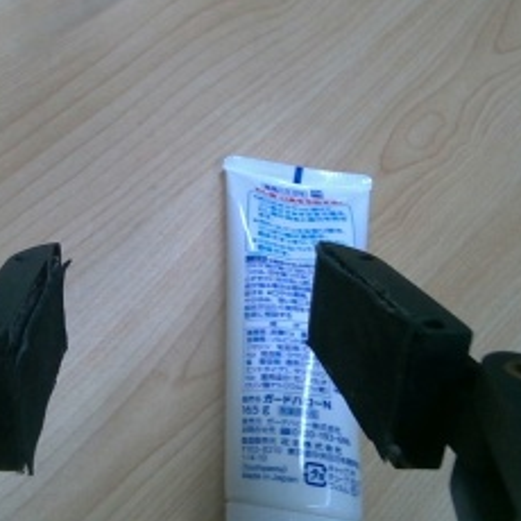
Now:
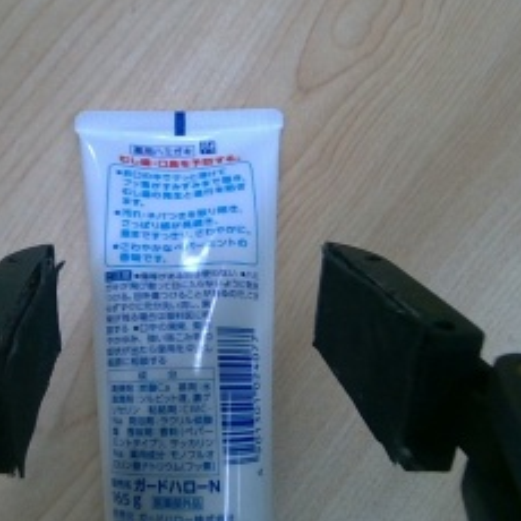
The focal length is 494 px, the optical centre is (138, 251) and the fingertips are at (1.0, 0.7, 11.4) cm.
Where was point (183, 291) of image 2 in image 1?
[303, 275]
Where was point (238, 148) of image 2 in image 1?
[339, 197]
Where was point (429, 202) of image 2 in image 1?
[475, 261]
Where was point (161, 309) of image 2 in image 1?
[288, 283]
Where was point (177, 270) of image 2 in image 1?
[298, 262]
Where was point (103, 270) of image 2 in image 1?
[243, 254]
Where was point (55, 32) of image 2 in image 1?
[213, 105]
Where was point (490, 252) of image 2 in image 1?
out of view
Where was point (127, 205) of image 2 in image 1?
[262, 217]
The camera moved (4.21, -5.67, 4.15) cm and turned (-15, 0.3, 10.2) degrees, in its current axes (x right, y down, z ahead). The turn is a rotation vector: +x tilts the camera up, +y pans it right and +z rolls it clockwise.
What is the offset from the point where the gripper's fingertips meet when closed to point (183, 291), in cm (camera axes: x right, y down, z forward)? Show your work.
Match in image 1: (303, 275)
Lens distortion: small
With the camera's turn undone = (303, 275) rotated by (15, -0.3, -10.2) degrees = (295, 114)
Disparity in y = 114 - 291 = -177 px
Pixels from centre = 114 - 251 = -137 px
Depth = (focal length * move down - pixels from centre * move ahead) / disparity = (494 * (-5.67) - (-137) * 4.15) / (-177) = (-2800.98 - (-568.55)) / (-177) = -2232.43 / (-177) = 12.6 cm
Right of the camera = (x - centre x) * depth / focal length = (183 - 138) * 12.6 / 494 = 1.1 cm
Down from the camera = (y - centre y) * depth / focal length = (291 - 251) * 12.6 / 494 = 1.0 cm
Offset = (right, down, depth) - fingertips = (1.1, 1.0, 12.6) - (1.0, 0.7, 11.4) = (0.1, 0.3, 1.2) cm
Between the fingers? maybe
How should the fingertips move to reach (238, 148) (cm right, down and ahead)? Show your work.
Match in image 1: (339, 197)
Lens distortion: small
With the camera's turn undone = (339, 197) rotated by (15, -0.3, -10.2) degrees = (325, 21)
Disparity in y = 21 - 148 = -127 px
Pixels from centre = 21 - 251 = -230 px
Depth = (focal length * move down - pixels from centre * move ahead) / disparity = (494 * (-5.67) - (-230) * 4.15) / (-127) = (-2800.98 - (-954.5)) / (-127) = -1846.48 / (-127) = 14.5 cm
Right of the camera = (x - centre x) * depth / focal length = (238 - 138) * 14.5 / 494 = 2.9 cm
Down from the camera = (y - centre y) * depth / focal length = (148 - 251) * 14.5 / 494 = -3.0 cm
Offset = (right, down, depth) - fingertips = (2.9, -3.0, 14.5) - (1.0, 0.7, 11.4) = (1.9, -3.7, 3.1) cm
Between the fingers? no
